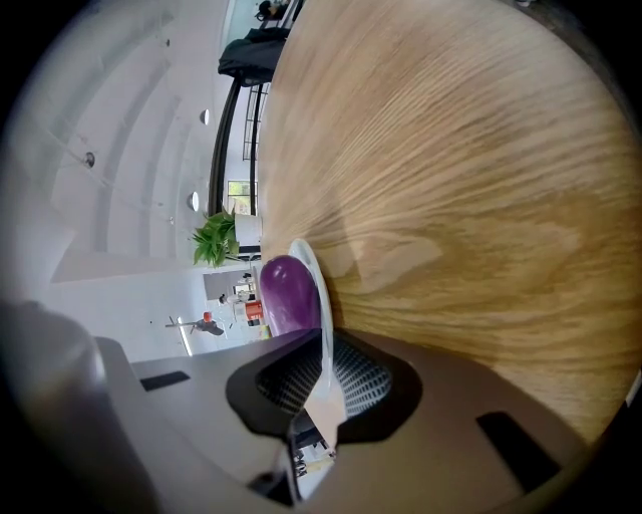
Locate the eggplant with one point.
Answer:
[286, 293]

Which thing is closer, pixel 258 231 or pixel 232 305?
pixel 232 305

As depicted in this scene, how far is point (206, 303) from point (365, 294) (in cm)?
547.6

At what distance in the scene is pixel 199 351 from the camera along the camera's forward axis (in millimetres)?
3497

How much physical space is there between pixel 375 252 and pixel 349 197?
0.04 m

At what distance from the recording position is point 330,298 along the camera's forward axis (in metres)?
0.11

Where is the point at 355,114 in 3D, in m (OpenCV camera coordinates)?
(0.019, -0.084, 0.071)

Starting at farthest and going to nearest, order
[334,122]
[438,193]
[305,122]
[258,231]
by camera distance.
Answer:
[258,231], [305,122], [334,122], [438,193]

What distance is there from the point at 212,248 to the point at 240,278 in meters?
4.96

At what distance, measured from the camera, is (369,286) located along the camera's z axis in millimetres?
79

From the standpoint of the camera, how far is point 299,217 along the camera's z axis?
0.561ft

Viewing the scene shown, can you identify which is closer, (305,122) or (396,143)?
(396,143)

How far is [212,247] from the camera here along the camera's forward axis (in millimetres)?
431

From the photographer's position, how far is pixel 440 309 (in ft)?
0.15

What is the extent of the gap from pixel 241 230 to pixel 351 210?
477mm

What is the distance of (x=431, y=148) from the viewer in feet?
0.13

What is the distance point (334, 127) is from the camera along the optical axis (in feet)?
0.30

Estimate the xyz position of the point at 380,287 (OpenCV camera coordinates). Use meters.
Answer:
(0.028, 0.017, 0.072)
